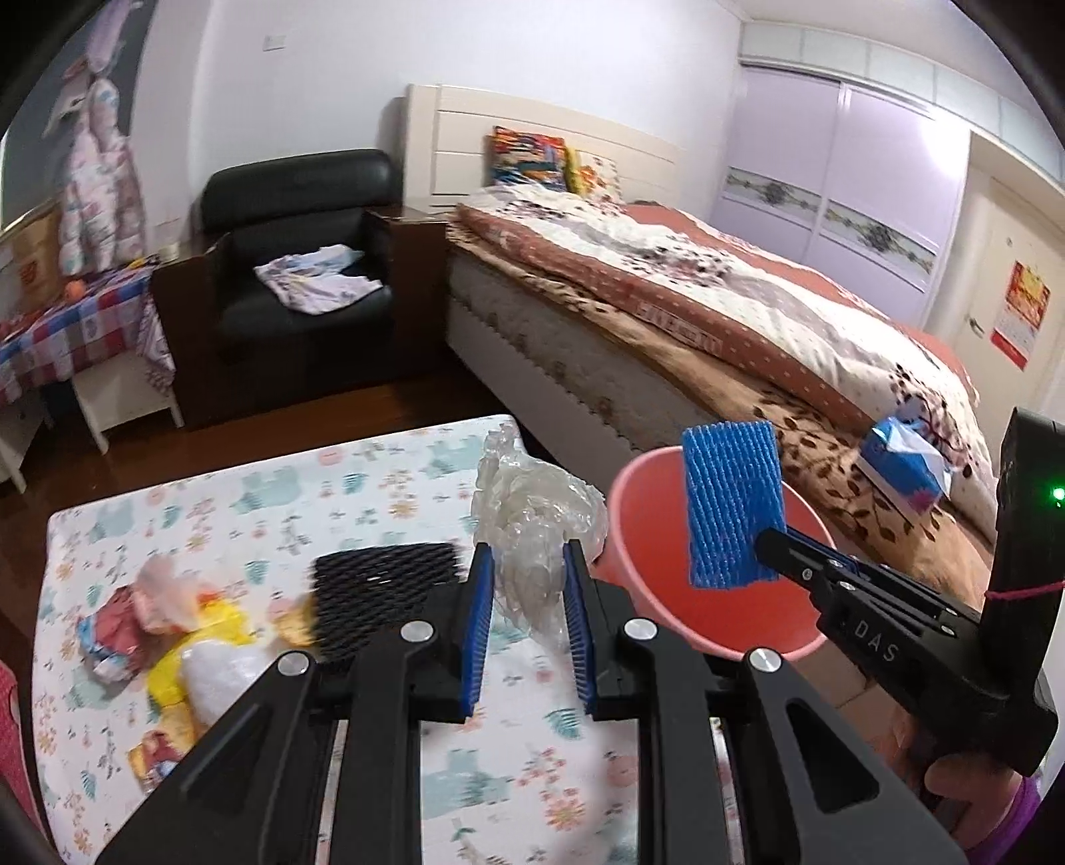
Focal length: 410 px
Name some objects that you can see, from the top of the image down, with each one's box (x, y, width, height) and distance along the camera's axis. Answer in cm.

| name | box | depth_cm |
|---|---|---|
| bed | [405, 85, 586, 521] | 78.0 |
| colorful pillow | [492, 126, 75, 66] | 143.5 |
| colorful pillow | [566, 148, 57, 56] | 164.9 |
| black leather armchair | [152, 150, 294, 276] | 91.2 |
| white crumpled clothing | [255, 244, 128, 71] | 99.0 |
| crumpled plastic wrapper | [471, 424, 137, 225] | 14.4 |
| pink plastic basin | [593, 446, 242, 216] | 41.9 |
| black textured pad | [314, 544, 145, 119] | 22.0 |
| crumpled plastic wrapper | [267, 593, 48, 55] | 20.4 |

